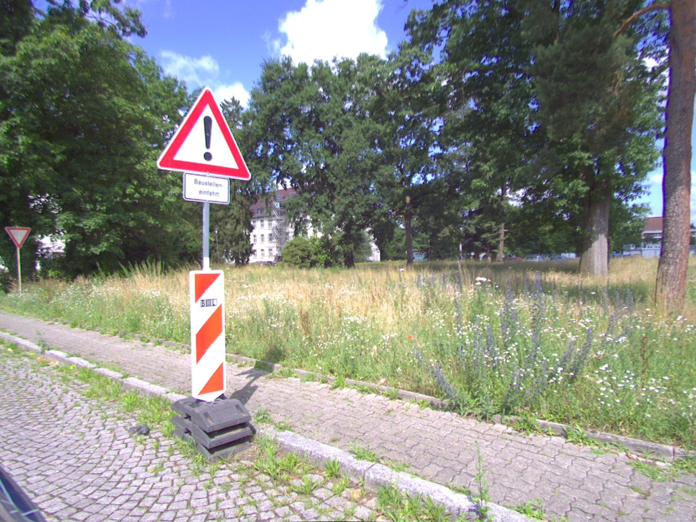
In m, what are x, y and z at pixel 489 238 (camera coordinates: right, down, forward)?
(20.35, -3.15, 63.22)

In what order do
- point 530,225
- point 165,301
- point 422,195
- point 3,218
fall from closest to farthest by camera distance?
point 165,301, point 3,218, point 530,225, point 422,195

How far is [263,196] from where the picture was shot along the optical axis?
50995 mm

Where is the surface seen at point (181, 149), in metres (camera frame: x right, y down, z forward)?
(-1.39, -0.90, 3.57)

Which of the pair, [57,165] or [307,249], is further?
[307,249]

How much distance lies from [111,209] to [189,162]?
18861 mm

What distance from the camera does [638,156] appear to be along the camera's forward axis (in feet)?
66.1

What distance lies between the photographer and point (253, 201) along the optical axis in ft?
179

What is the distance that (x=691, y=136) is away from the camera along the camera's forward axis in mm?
9514

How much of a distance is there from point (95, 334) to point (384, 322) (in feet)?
19.4

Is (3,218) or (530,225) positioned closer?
(3,218)

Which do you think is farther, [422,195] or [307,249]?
[422,195]

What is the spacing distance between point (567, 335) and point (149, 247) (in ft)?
82.0

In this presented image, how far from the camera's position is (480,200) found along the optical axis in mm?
27163

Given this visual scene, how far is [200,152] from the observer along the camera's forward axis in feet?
12.0

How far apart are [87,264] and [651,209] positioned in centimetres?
2884

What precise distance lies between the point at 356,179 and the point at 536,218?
2117cm

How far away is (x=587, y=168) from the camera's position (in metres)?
23.4

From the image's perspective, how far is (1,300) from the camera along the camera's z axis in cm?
1506

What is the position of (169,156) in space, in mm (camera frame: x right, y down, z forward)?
(-1443, -818, 3475)

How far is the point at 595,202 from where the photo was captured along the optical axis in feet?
74.9

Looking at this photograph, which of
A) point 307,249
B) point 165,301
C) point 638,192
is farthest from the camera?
point 307,249

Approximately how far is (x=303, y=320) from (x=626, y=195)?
22.1 m
